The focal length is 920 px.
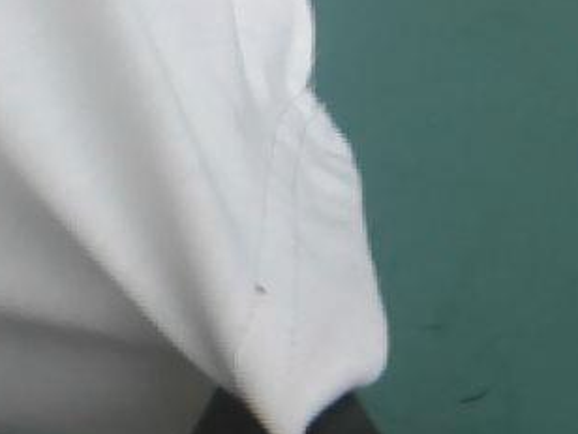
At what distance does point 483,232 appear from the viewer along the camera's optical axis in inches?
10.54

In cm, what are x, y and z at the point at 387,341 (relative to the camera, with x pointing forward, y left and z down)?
(26.6, -2.8, 3.5)

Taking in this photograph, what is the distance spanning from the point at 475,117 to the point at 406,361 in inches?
2.86

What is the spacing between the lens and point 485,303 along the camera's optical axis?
269 millimetres

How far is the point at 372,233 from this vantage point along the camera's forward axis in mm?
263

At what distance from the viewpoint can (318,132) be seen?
254 mm

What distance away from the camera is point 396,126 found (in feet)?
0.861

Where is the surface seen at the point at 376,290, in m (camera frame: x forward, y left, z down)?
(0.262, -0.025, 0.021)

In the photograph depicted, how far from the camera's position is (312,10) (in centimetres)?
25.6

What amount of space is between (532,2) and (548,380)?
4.30 inches

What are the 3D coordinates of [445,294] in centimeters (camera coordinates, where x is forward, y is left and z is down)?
(26.8, -4.5, 2.2)

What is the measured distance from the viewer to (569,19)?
0.871ft

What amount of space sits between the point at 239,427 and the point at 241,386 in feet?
0.034

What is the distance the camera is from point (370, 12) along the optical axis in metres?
0.259

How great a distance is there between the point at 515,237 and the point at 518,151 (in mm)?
25

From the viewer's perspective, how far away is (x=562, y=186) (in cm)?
27.0
